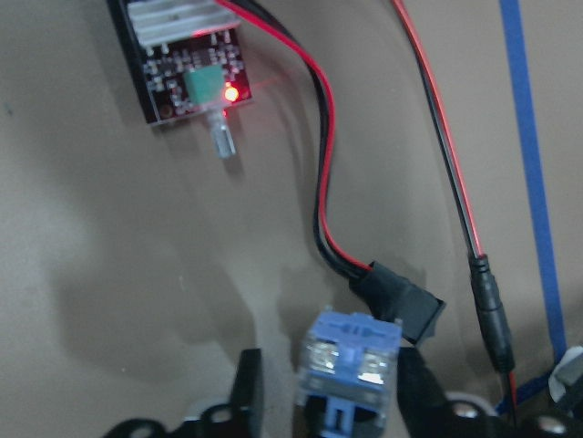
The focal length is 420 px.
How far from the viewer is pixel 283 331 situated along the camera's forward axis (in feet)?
0.54

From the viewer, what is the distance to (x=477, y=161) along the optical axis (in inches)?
7.03

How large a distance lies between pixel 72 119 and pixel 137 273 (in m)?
0.05

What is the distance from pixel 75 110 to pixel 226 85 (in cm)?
4.6

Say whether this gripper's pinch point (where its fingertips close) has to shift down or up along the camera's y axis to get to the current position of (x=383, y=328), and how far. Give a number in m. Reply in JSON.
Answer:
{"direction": "up", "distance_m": 0.020}

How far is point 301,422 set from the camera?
17.4 cm

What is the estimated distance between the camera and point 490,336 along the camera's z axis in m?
0.19

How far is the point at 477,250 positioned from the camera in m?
0.18

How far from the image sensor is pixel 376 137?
16.2cm

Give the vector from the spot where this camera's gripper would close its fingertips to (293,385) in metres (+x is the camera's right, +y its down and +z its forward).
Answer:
(-0.013, 0.009, 0.009)

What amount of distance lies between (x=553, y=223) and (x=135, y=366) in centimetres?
19.2

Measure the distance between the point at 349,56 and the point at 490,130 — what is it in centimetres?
7.1

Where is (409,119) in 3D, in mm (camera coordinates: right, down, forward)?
(45, -40, 165)

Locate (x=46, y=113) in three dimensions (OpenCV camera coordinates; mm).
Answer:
(-74, -32, 125)

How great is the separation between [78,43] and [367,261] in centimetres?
12.4

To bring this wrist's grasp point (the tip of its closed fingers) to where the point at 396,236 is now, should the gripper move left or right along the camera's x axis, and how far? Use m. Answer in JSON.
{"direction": "right", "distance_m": 0.029}

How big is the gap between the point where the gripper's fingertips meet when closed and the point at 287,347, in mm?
18

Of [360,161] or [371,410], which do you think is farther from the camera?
[360,161]

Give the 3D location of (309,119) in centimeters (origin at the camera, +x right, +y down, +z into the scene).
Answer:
(0.5, -3.6, 15.2)

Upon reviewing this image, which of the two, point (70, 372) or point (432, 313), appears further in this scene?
point (432, 313)

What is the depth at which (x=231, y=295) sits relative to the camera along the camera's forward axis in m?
0.15

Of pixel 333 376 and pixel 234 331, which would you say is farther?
pixel 234 331

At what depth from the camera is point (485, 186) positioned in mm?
182

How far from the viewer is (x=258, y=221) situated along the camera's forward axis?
0.15m

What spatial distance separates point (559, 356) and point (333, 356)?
0.15m
